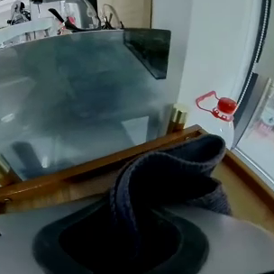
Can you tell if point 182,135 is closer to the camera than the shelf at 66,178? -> no
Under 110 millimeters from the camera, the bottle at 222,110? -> no
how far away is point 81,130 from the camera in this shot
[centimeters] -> around 16.6 centimeters
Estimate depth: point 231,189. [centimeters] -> around 14.5 centimeters
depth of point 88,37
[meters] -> around 0.106 meters
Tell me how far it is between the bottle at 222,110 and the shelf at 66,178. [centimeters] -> around 26.0 centimeters
